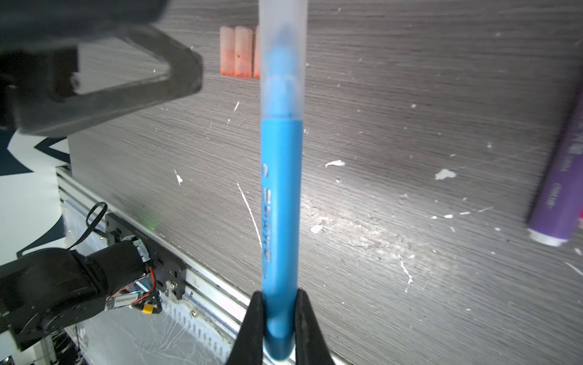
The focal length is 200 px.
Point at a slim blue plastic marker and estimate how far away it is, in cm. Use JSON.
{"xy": [284, 95], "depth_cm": 6.3}
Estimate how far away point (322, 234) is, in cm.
19.4
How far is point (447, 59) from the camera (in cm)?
12.9
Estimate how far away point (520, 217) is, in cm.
12.7
